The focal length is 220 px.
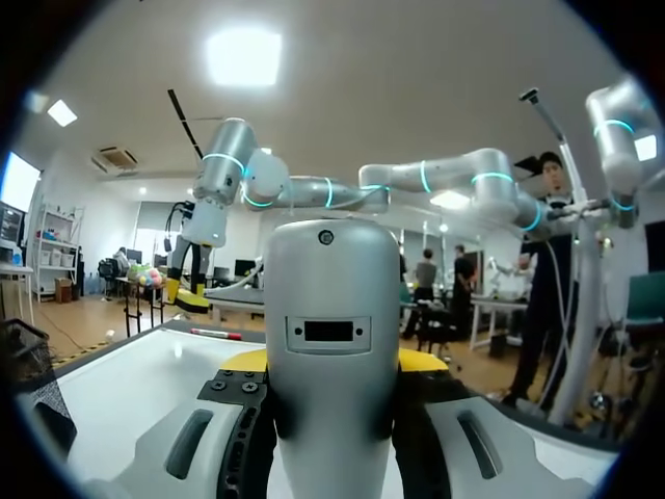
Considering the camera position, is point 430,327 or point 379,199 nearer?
point 379,199

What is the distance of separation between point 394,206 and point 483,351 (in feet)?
11.019

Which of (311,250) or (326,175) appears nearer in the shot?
(311,250)

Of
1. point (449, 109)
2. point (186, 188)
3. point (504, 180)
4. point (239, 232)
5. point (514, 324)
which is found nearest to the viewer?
point (504, 180)

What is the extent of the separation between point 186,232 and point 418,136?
8.795ft

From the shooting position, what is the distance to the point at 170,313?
303.5 cm

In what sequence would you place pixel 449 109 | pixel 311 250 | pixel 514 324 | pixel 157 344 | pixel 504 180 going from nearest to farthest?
pixel 311 250, pixel 157 344, pixel 504 180, pixel 449 109, pixel 514 324

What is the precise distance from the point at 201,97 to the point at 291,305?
8.615 feet

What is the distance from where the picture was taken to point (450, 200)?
3862 millimetres

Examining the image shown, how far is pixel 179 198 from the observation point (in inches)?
160.20

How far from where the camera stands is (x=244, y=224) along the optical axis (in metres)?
4.609

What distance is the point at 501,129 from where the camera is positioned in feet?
5.423

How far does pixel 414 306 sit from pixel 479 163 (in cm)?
173.9

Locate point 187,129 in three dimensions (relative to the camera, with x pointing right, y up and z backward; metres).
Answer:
(-1.933, 1.647, -1.976)

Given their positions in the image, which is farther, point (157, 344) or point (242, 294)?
point (242, 294)

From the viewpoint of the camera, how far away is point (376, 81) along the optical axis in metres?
1.492

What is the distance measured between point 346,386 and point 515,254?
4424 millimetres

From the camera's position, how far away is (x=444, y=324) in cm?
216.4

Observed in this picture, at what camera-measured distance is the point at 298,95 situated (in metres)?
1.717

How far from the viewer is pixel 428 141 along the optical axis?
230.4 cm

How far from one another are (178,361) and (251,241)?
4662 millimetres

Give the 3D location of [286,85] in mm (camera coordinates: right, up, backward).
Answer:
(-489, 1625, -1574)

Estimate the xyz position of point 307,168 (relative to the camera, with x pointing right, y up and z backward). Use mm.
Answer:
(-500, 1433, -3341)
